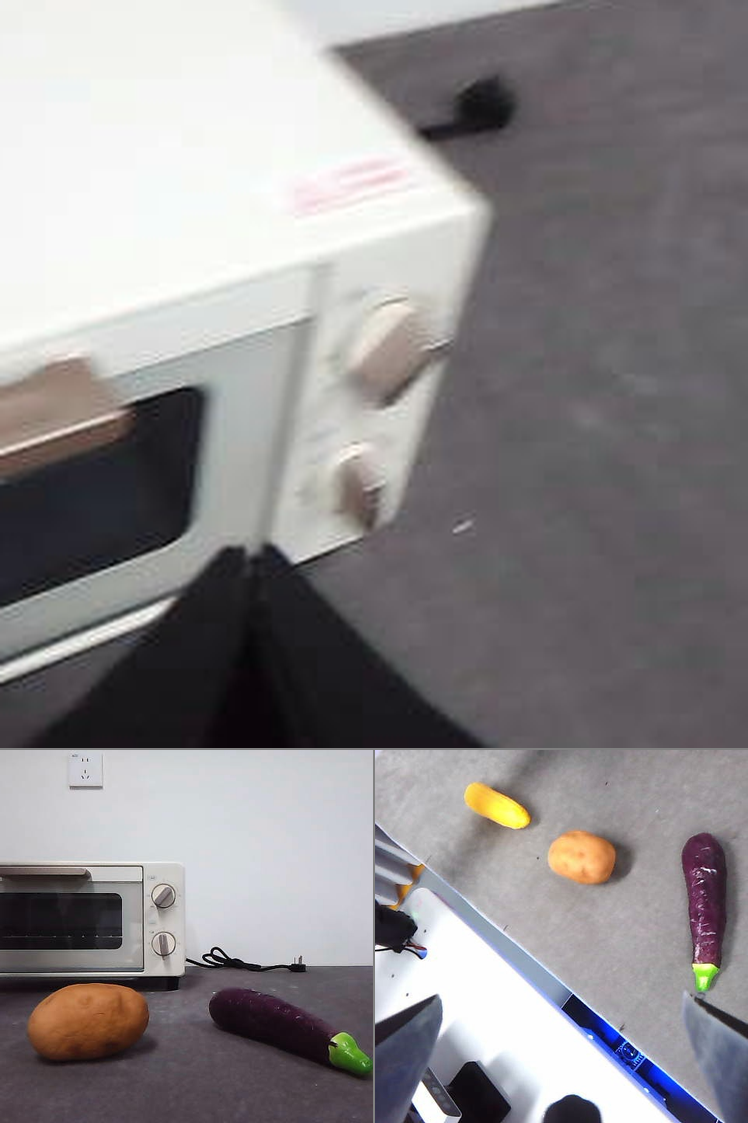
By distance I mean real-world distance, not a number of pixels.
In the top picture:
As the crow flies, the spot at pixel (628,227) to the spot at pixel (254,148) is 0.406 meters.
The camera sees the spot at pixel (475,732) at a depth of 0.526 meters.
Relative to the camera, the spot at pixel (111,403) sits at a depth of 0.352 meters.
Going straight from the spot at pixel (111,403) to the spot at pixel (247,415) covers 0.093 meters.
